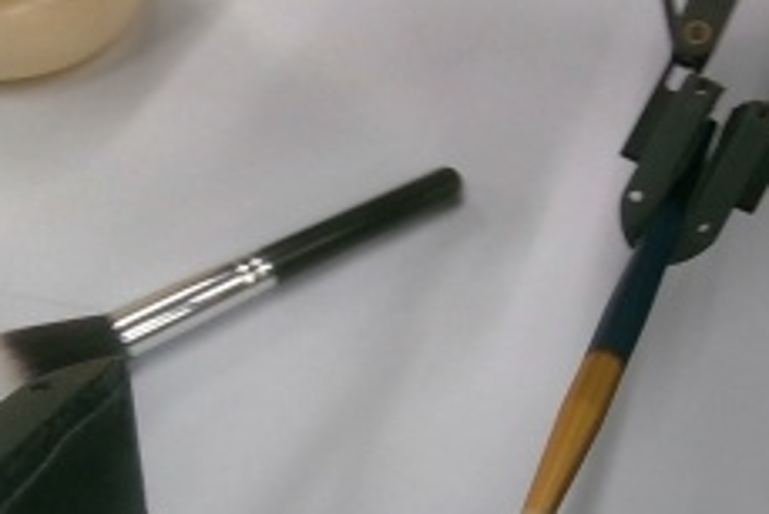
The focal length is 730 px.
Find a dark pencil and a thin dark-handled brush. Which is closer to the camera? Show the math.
Dark pencil: at (632, 297), depth ≈ 15.6 cm
Thin dark-handled brush: at (55, 344), depth ≈ 18.3 cm
Depths: 15.6 < 18.3
Answer: dark pencil
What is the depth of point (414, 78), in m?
0.28
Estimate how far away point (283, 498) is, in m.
0.19
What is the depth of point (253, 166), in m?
0.24
